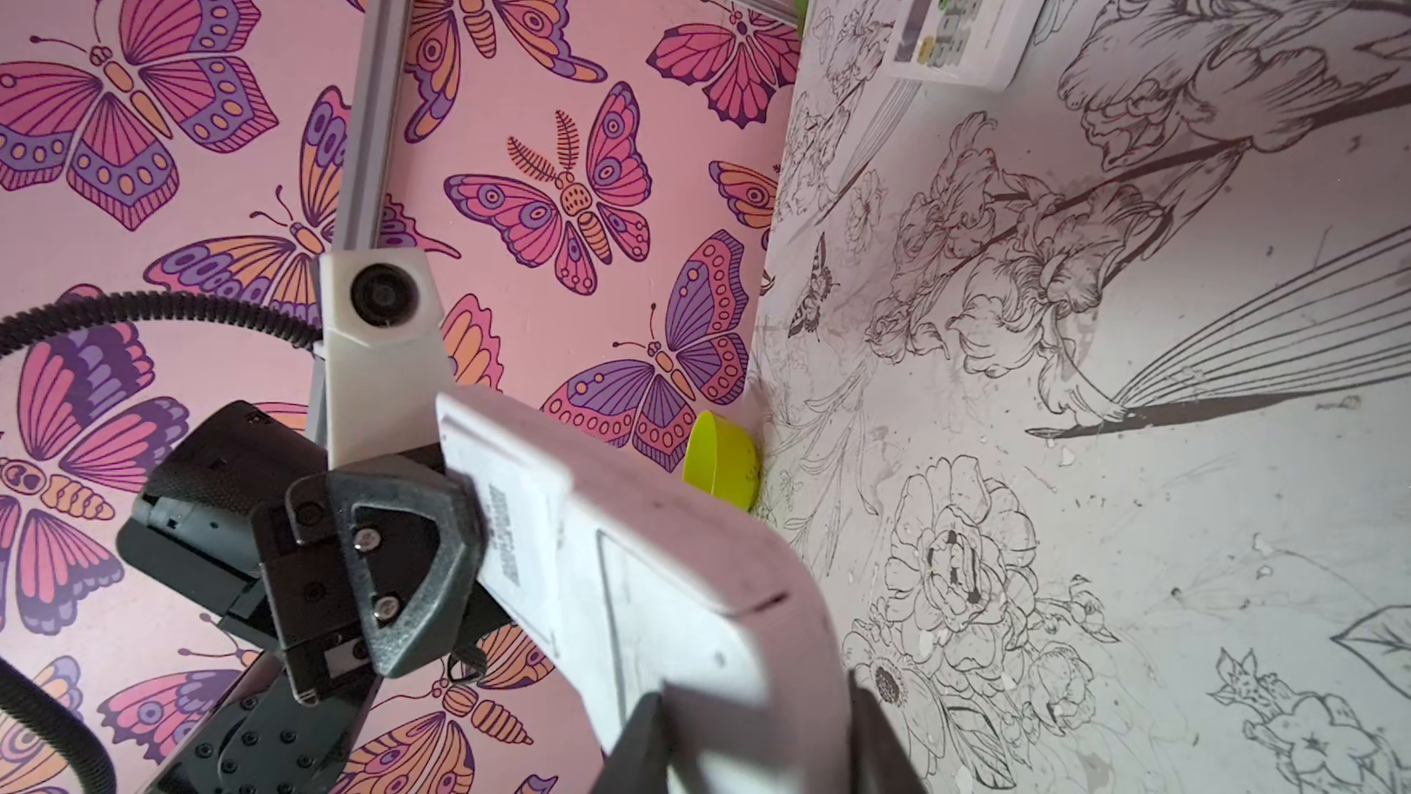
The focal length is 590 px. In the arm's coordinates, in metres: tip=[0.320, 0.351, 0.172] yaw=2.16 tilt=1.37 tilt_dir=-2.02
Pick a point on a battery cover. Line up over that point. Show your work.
Battery cover: pixel (693, 568)
Spot straight below the gripper: (1350, 734)
Offset right in the image ≈ 0.020 m, after correcting for the viewing angle (in raw pixels, the point is left of the landing spot)
Offset up in the image ≈ 0.017 m
Image right, in the arm's axes = (cos(yaw), sin(yaw)) = (cos(2.16), sin(2.16)) = (-0.556, 0.831)
Image up, in the arm's axes = (-sin(yaw), cos(yaw)) = (-0.831, -0.556)
Move = offset right × image right + offset up × image up = 0.020 × (-0.556, 0.831) + 0.017 × (-0.831, -0.556) = (-0.025, 0.007) m
Target = tip + move = (0.320, 0.351) + (-0.025, 0.007) = (0.295, 0.358) m
Distance to move = √((-0.025)² + 0.007²) = 0.026 m
Lined up already (within 0.02 m)? 0.026 ≥ 0.02, so no
